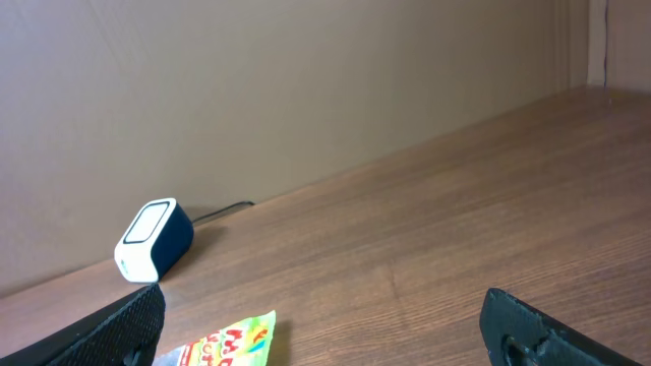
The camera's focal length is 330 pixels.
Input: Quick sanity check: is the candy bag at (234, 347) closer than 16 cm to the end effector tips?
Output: no
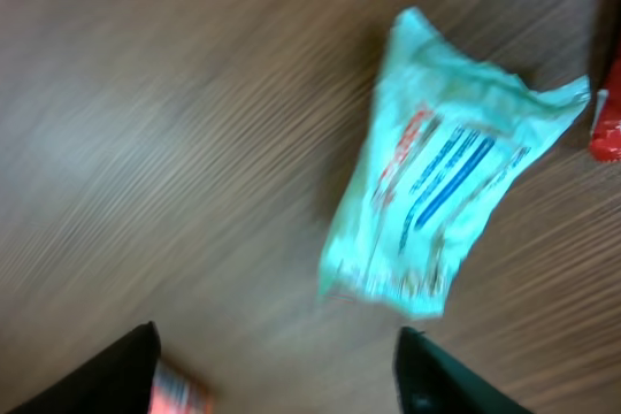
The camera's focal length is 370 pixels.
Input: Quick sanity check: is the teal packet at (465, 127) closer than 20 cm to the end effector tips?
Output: yes
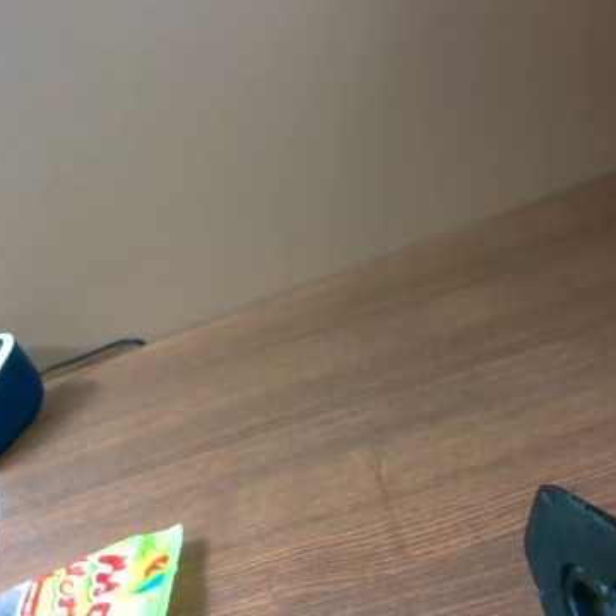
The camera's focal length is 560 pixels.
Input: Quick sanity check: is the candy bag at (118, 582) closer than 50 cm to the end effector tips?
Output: yes
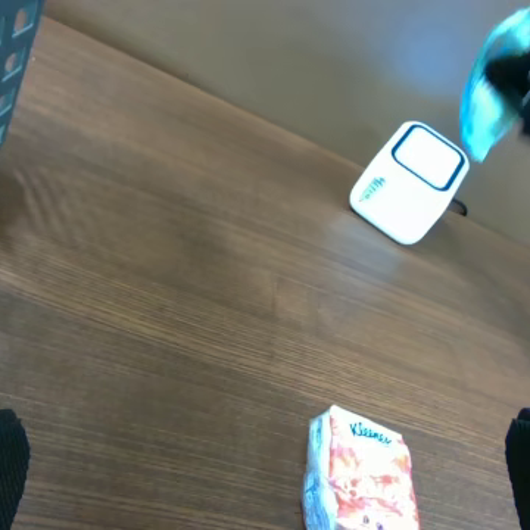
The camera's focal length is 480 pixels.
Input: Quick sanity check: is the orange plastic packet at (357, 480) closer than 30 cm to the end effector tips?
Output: yes
